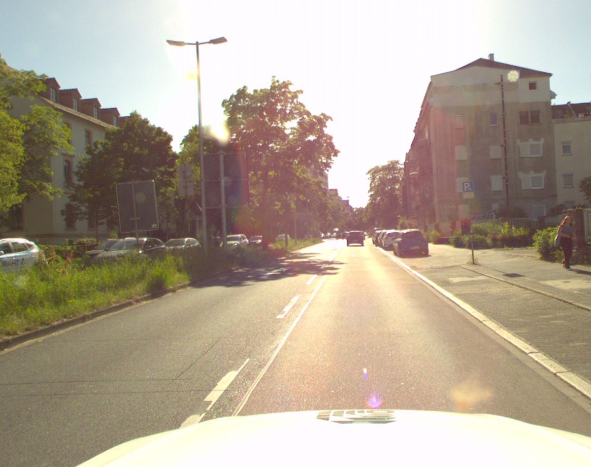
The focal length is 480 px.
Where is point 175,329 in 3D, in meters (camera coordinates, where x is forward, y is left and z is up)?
(7.87, 1.85, -1.50)

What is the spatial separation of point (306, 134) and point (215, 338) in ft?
87.3

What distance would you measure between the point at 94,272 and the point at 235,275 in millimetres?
6896

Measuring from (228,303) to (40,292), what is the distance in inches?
136

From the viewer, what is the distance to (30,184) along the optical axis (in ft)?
131

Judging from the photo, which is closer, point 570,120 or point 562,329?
point 562,329

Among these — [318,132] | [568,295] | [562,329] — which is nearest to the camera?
[562,329]

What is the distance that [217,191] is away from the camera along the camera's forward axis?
82.2ft

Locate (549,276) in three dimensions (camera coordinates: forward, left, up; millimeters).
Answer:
(12080, -6834, -1140)

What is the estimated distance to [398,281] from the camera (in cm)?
1436

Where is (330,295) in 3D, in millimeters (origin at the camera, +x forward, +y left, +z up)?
(11346, -898, -1444)

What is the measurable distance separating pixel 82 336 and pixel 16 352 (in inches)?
39.9

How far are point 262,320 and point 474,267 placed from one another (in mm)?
10696

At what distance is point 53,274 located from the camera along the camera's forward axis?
11161mm

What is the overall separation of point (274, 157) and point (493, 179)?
3136 cm

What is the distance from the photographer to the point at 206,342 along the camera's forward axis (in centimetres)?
686

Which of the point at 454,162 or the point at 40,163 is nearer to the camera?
the point at 40,163

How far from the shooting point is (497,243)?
1079 inches

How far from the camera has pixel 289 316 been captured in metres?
8.62

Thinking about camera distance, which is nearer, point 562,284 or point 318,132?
point 562,284

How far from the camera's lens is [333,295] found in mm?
11343

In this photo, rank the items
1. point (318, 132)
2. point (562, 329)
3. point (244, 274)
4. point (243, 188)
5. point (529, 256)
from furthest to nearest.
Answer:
point (318, 132)
point (243, 188)
point (529, 256)
point (244, 274)
point (562, 329)

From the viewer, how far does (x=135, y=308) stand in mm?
10621
